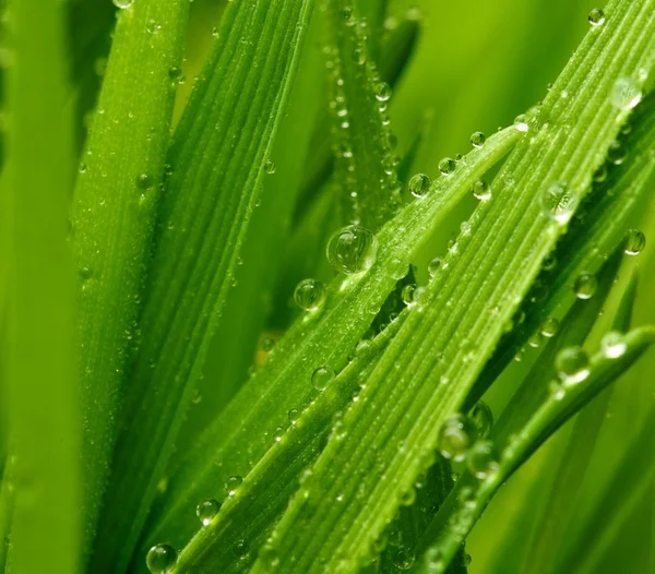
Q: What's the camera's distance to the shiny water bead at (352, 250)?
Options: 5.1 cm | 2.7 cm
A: 5.1 cm
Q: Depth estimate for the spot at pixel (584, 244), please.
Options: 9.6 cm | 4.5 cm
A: 4.5 cm
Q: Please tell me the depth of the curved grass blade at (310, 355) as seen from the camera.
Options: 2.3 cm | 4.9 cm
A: 4.9 cm
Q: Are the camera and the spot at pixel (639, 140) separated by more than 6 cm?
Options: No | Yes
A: No
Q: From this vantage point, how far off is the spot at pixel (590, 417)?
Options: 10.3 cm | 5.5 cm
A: 5.5 cm
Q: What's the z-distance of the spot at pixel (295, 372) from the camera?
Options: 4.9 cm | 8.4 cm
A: 4.9 cm
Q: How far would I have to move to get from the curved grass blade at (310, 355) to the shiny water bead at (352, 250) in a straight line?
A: 0.5 cm.
